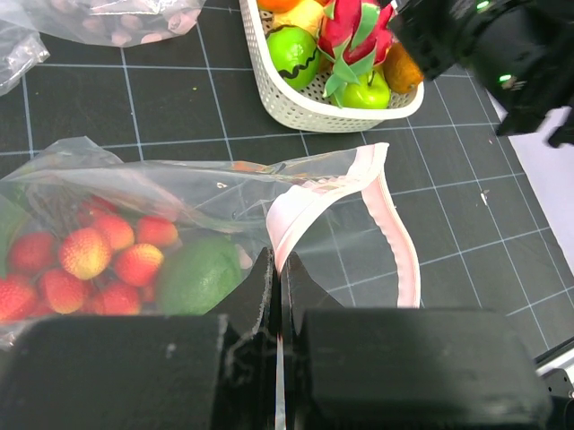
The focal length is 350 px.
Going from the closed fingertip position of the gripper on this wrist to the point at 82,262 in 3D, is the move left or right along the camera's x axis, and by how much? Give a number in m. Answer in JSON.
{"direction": "left", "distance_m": 0.174}

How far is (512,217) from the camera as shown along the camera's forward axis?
0.60 metres

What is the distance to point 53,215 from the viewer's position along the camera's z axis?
311 mm

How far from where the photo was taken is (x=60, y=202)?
0.31 m

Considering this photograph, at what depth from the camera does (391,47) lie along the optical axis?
0.47m

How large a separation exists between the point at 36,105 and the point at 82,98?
0.05m

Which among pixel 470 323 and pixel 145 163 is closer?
pixel 470 323

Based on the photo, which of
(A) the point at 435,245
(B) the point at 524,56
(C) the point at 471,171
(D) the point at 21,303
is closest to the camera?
(B) the point at 524,56

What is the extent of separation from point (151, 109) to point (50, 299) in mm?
239

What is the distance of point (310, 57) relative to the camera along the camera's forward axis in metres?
0.44

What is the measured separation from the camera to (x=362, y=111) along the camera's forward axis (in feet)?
1.39

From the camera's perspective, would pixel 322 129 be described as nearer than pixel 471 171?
Yes

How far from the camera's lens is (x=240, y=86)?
1.570 feet

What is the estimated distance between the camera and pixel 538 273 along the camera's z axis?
0.58 meters

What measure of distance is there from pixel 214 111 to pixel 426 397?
459mm

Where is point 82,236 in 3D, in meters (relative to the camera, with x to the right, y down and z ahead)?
(-0.179, 0.017, 0.305)

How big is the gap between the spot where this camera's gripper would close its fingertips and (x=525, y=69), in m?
0.19

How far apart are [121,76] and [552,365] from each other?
0.72 meters

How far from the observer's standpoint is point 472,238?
1.808 ft

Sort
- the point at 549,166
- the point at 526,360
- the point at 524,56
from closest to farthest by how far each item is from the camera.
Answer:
the point at 526,360 → the point at 524,56 → the point at 549,166

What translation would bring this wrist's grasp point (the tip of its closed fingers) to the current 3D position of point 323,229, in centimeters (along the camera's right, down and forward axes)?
(4.9, -0.2, 30.5)

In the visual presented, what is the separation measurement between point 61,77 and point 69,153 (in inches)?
3.89

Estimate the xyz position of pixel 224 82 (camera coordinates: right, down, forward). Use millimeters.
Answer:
(-85, -180, 470)

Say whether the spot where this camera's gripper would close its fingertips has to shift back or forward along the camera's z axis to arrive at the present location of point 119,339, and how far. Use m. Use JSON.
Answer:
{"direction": "back", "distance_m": 0.116}

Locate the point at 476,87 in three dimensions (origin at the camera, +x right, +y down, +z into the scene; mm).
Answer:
(375, -258, 692)

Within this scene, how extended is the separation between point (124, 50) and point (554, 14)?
1.418 ft
